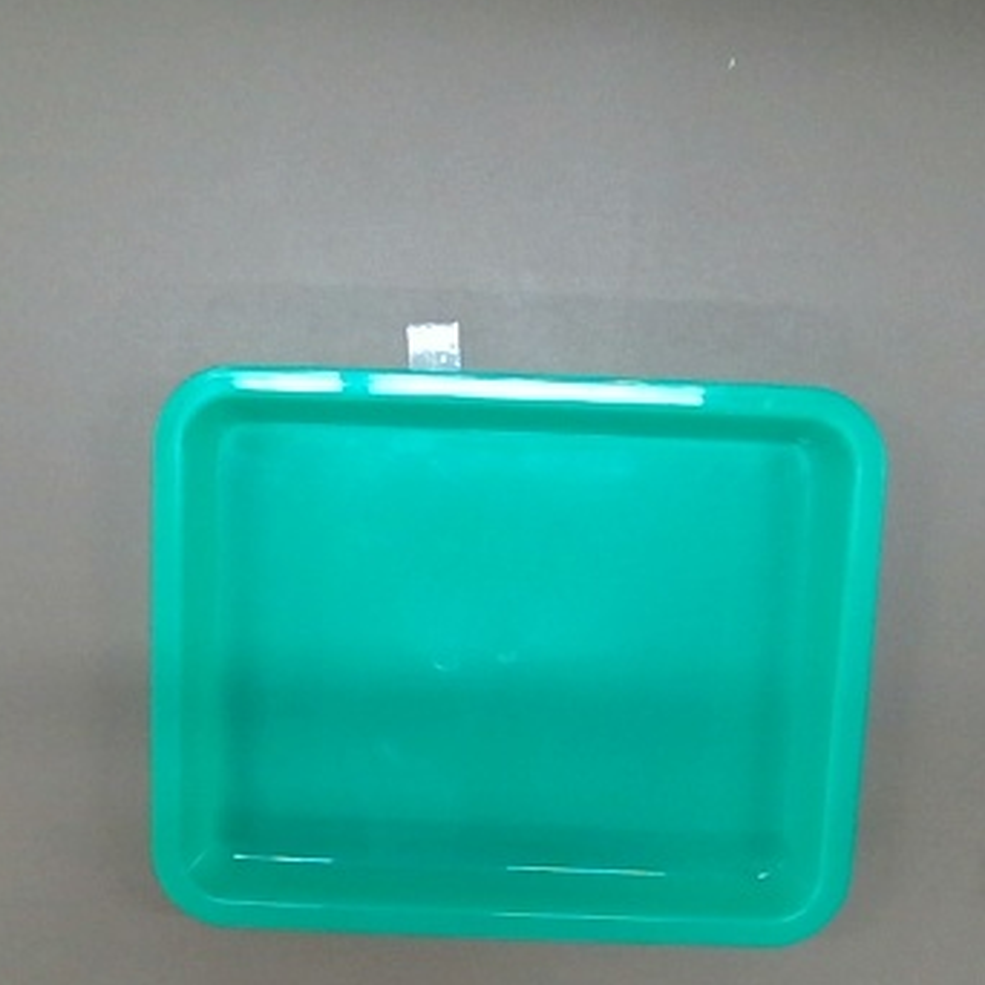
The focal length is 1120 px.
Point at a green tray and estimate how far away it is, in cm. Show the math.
Position in the image: (516, 649)
Opposite edges: (150, 638), (872, 668)
Span in pixels = √((872 - 150)² + (668 - 638)²) = 723 px
Actual span ≈ 33.3 cm
Depth = focal length × actual span / span in pixels = 1120 × 33.3 / 723 = 51.6 cm
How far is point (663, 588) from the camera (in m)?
0.538
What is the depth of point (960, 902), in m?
0.557
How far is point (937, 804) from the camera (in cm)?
55.1
